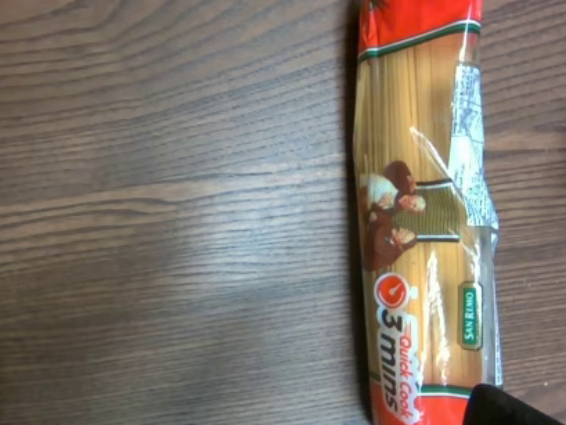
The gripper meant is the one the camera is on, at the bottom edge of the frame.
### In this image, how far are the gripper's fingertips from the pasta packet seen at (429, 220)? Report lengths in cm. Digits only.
17.2

